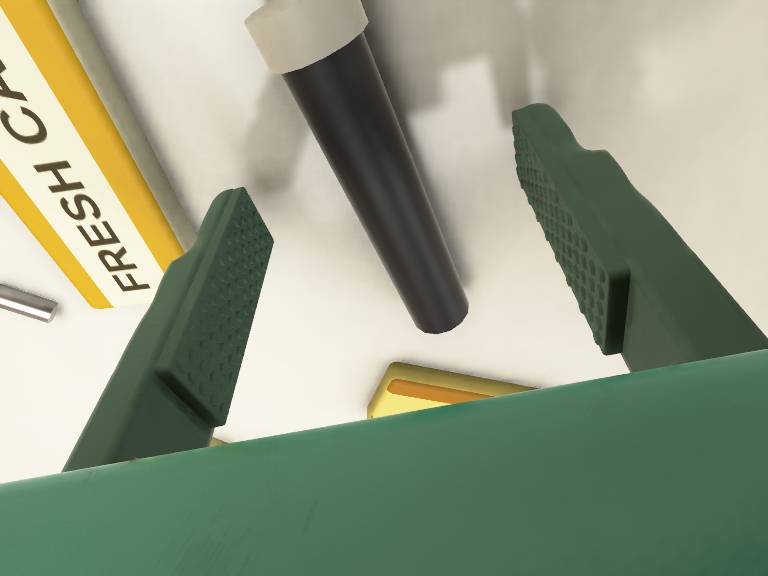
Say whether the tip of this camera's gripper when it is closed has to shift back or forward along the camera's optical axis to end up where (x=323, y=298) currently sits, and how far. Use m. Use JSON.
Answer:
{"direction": "forward", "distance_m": 0.051}

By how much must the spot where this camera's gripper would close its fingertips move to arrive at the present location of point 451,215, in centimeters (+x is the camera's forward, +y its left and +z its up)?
(2.5, -2.6, -0.9)

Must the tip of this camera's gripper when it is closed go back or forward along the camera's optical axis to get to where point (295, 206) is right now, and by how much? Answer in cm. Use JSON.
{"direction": "forward", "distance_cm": 2.1}

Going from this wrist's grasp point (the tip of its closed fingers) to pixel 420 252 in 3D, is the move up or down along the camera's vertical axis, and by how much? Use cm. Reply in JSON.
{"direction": "down", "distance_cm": 2.3}

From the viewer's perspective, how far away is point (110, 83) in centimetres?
12.9

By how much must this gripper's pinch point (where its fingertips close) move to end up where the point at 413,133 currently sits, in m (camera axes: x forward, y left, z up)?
(0.004, -0.010, 0.014)

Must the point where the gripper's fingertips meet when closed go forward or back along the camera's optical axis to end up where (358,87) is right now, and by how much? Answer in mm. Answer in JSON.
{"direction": "back", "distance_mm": 26}

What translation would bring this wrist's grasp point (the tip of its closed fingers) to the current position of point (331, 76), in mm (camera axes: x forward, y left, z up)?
(-30, 12, 17)

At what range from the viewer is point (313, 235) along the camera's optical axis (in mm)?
171

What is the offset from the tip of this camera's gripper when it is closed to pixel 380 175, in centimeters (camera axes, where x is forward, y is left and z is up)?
(-1.1, 0.0, -0.3)

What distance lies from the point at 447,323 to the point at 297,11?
4.50 inches

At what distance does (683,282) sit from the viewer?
67mm

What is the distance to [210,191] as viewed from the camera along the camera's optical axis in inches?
6.21

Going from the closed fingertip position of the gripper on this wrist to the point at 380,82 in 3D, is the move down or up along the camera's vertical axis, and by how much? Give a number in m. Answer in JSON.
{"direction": "up", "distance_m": 0.020}

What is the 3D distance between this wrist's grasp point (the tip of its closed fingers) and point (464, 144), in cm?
3.0

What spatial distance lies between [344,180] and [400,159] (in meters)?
0.018

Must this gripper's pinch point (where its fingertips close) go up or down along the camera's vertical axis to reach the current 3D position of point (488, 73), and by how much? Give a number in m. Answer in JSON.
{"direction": "up", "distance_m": 0.028}

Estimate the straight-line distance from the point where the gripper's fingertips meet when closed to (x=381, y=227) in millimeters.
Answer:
16

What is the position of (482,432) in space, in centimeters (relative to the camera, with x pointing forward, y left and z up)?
(4.6, -1.0, -1.5)

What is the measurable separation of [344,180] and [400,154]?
0.059 ft
